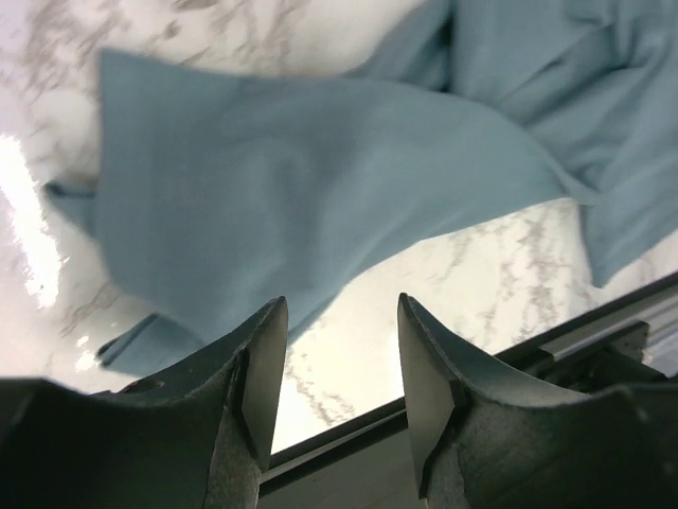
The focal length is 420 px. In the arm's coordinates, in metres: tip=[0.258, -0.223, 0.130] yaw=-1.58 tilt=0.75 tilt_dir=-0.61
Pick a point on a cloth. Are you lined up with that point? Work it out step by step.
Cloth: at (248, 191)
Going straight down, the gripper lands at: (262, 248)
Gap right in the image ≈ -0.003 m
Gap up in the image ≈ 0.031 m
Image right, in the arm's axes = (cos(yaw), sin(yaw)) = (cos(-1.58), sin(-1.58)) = (-0.009, -1.000)
Image up, in the arm's axes = (-sin(yaw), cos(yaw)) = (1.000, -0.009)
Move = gap right · image right + gap up · image up = -0.003 · (-0.009, -1.000) + 0.031 · (1.000, -0.009) = (0.031, 0.003) m
New position = tip + move = (0.258, -0.223) + (0.031, 0.003) = (0.289, -0.220) m
Length of the move = √(0.031² + 0.003²) = 0.031 m
Lined up (within 0.02 m)? 0.031 ≥ 0.02, so no
